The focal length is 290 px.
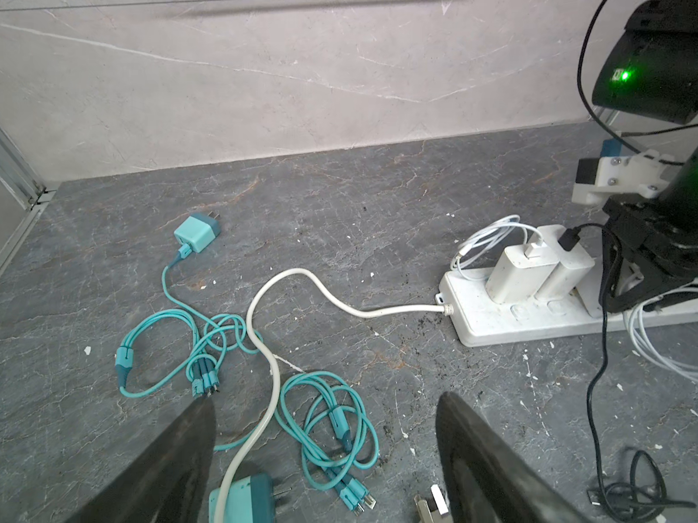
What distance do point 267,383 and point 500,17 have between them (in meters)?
0.661

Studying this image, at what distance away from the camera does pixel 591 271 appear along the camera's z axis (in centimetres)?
31.4

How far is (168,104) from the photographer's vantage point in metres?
0.465

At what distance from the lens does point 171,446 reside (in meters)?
0.069

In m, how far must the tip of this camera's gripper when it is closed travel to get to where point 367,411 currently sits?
0.213

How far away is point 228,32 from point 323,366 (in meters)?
0.473

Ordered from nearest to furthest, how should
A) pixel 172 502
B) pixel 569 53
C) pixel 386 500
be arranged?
pixel 172 502
pixel 386 500
pixel 569 53

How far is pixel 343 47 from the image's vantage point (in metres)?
0.481

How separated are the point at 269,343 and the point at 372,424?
0.131 m

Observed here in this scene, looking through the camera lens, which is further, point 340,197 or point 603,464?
point 340,197

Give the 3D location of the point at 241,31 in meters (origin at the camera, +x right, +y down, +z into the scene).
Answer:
(-0.166, -0.333, 0.427)

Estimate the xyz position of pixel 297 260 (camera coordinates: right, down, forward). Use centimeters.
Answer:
(-7.2, -0.2, 39.7)

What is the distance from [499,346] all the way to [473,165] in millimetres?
346

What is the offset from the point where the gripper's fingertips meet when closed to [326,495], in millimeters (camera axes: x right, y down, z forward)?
(-12, 134, 152)

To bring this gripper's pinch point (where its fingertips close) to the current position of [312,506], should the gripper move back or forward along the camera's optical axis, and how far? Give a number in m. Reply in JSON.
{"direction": "forward", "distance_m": 0.147}

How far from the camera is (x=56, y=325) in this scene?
0.318 metres

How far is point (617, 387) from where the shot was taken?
0.320 metres

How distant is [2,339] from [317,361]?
1.173ft

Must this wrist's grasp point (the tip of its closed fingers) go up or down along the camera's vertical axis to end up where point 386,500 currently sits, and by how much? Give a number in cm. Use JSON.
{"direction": "down", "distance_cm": 13.6}

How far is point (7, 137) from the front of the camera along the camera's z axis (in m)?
0.431

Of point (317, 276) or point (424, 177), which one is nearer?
point (317, 276)

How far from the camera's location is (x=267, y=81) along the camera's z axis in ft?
1.582

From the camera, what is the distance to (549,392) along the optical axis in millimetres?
311

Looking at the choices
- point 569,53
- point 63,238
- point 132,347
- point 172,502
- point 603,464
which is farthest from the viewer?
point 569,53

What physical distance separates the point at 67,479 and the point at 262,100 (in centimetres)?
52.4

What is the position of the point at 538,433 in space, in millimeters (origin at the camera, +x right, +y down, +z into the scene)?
(171, 146, 289)

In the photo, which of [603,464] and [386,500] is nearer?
[386,500]
